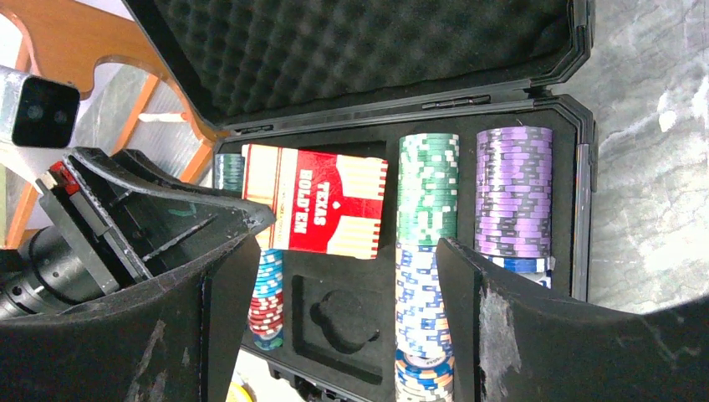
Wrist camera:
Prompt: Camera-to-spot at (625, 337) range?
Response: approximately 4.5 centimetres

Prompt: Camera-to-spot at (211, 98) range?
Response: approximately 36.0 centimetres

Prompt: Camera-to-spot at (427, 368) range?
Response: approximately 22.1 centimetres

